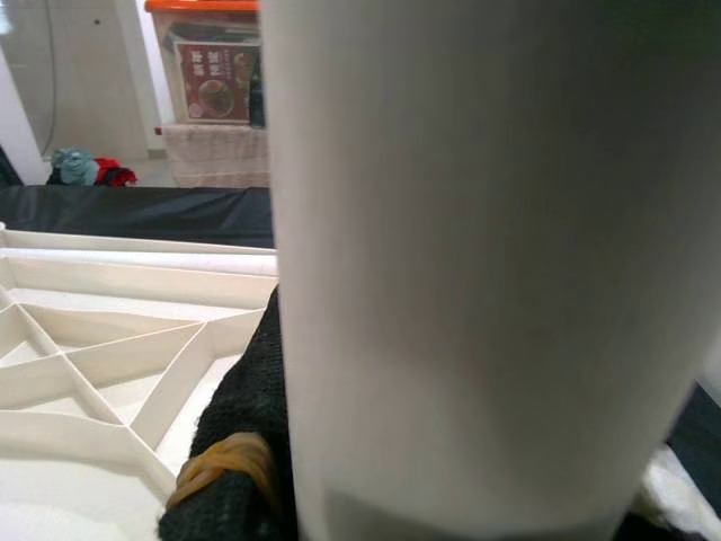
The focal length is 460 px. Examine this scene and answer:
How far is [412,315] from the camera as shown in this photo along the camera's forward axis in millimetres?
56

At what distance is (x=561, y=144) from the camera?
0.047 m

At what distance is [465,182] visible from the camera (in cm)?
4.9

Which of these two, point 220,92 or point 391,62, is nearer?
point 391,62

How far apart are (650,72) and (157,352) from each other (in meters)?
0.341

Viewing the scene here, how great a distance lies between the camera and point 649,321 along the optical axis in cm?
5.2

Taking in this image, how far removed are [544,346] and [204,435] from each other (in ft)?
0.173

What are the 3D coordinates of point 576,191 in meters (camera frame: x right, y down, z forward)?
(0.023, -0.008, 0.048)

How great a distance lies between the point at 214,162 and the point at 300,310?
3.793 ft

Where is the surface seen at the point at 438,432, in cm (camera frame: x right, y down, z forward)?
(1.1, 2.2, 6.2)

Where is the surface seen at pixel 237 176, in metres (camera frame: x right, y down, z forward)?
(-0.312, -0.231, 1.146)

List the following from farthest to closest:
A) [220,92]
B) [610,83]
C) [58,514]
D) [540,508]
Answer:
[220,92] > [58,514] > [540,508] > [610,83]

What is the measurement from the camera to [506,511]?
0.215ft

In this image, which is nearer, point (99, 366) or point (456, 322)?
point (456, 322)

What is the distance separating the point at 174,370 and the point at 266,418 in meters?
0.249

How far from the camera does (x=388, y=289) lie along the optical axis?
56 mm

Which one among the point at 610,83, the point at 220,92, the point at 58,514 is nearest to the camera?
the point at 610,83

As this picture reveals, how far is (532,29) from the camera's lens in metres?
0.044

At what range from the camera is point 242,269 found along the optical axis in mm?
402

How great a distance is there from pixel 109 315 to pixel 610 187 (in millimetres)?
384

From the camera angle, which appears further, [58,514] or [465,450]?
[58,514]

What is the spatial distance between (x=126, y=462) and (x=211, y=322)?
10.5 centimetres

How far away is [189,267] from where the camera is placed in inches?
16.19
